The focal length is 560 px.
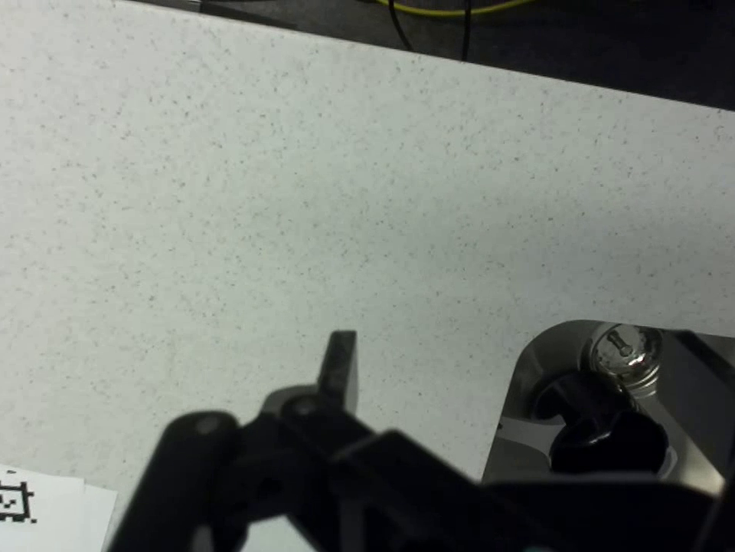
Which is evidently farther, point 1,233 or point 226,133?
point 1,233

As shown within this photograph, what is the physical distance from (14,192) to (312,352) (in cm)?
20.7

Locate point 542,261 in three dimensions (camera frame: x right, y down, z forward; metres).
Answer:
(0.118, -0.010, 0.373)

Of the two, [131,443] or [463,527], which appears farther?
[131,443]

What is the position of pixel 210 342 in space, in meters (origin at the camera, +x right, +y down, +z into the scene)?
(-0.108, 0.046, 0.392)

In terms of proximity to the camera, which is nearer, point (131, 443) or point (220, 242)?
point (220, 242)

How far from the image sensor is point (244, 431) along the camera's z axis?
0.380 feet

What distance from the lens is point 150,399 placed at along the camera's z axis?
41.0cm

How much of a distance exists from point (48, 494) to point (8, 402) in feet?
0.275

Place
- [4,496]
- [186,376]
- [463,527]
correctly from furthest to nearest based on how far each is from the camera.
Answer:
[4,496] → [186,376] → [463,527]

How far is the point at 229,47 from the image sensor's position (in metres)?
0.318

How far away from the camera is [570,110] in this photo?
0.334 metres

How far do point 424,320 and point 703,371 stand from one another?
26.1 cm

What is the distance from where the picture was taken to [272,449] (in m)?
0.113

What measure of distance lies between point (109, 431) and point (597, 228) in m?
0.373

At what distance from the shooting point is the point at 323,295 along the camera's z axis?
380 mm

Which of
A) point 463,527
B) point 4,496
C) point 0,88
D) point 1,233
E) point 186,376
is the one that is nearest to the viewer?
point 463,527

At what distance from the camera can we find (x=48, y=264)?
0.368 metres

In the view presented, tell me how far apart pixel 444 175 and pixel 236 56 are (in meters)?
0.139

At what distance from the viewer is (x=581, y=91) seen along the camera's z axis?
33.0cm

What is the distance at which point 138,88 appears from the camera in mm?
326

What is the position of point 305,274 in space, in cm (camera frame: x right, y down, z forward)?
(-4.1, -0.1, 37.4)

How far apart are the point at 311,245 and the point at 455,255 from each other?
0.313ft
